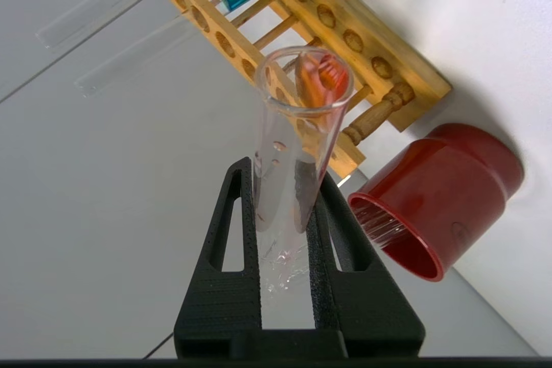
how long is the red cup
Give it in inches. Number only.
4.4
